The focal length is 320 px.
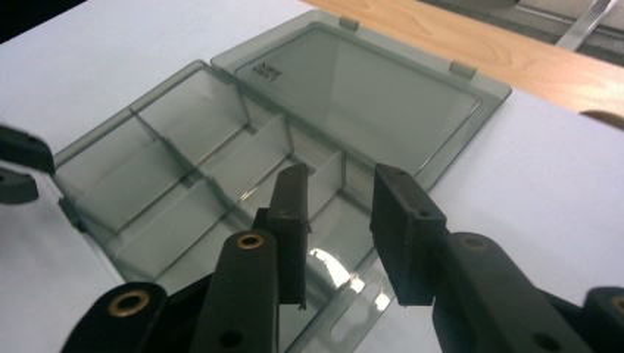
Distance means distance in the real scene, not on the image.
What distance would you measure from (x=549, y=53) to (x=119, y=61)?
425 mm

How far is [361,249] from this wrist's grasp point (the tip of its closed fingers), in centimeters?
9.4

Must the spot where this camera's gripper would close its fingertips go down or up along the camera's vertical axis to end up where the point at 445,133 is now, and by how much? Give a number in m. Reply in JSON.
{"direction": "up", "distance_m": 0.039}

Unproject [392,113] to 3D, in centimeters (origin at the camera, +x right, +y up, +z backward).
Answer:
(6.4, 4.9, -25.3)

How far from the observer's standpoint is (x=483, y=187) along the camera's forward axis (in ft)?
0.694

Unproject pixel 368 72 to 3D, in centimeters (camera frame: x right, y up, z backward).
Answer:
(5.1, 9.1, -28.2)

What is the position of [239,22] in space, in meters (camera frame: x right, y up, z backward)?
(-0.078, 0.166, -0.346)

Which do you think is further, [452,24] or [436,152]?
[452,24]

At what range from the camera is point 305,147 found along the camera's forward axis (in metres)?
0.241

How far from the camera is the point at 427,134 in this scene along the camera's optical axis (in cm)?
23.9

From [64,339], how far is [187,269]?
78 millimetres

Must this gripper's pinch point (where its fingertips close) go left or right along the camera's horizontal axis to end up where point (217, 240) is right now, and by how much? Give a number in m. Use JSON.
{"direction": "left", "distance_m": 0.070}

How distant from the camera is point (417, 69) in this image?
279mm

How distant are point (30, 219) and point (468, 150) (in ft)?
1.060

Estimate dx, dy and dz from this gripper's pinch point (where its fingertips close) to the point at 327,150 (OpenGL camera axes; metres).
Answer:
(0.003, 0.025, -0.126)

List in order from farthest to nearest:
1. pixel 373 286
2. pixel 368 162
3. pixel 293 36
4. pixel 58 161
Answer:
1. pixel 293 36
2. pixel 58 161
3. pixel 368 162
4. pixel 373 286

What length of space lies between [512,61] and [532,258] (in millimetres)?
205

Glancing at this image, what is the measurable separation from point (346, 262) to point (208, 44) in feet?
0.871

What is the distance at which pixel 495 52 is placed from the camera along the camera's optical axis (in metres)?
0.309

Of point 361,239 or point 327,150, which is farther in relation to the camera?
point 327,150

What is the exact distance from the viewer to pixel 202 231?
0.682 feet

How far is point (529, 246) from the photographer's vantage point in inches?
7.39

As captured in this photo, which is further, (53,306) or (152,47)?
(152,47)

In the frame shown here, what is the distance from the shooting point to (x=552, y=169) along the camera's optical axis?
0.700 feet

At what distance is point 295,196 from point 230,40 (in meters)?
0.295

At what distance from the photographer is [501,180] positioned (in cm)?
21.3

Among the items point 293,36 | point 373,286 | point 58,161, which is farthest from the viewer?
point 293,36
